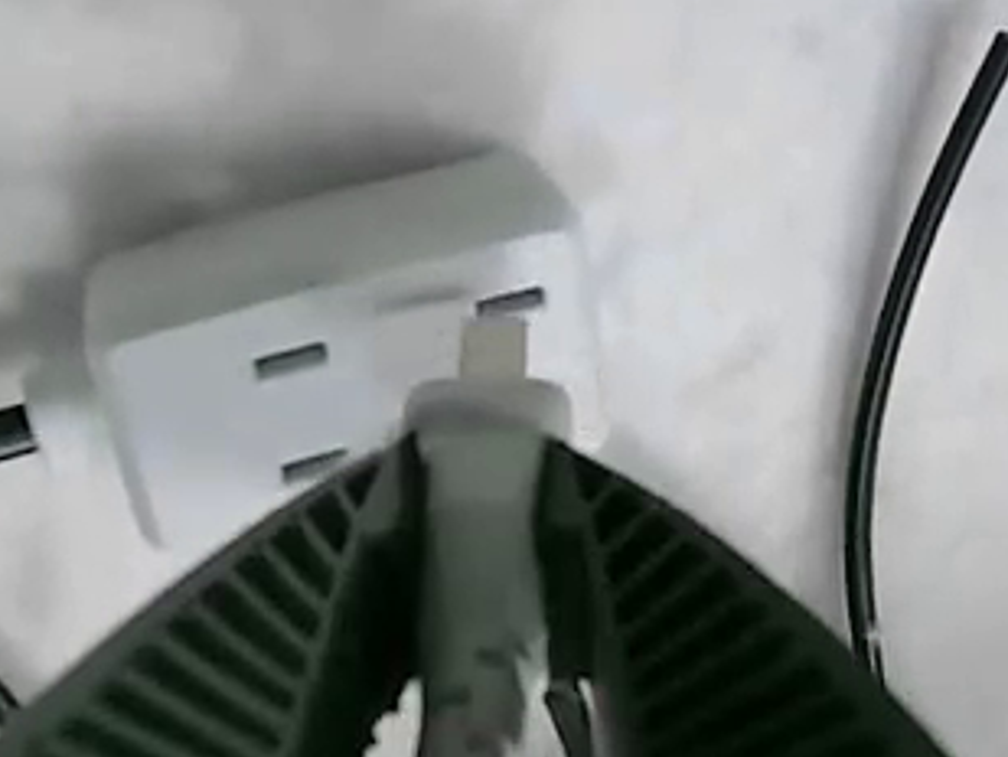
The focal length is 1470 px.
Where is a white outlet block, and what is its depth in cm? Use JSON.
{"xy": [252, 354], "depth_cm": 15.8}
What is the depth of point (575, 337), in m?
0.167
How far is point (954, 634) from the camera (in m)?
0.216
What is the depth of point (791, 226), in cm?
17.9
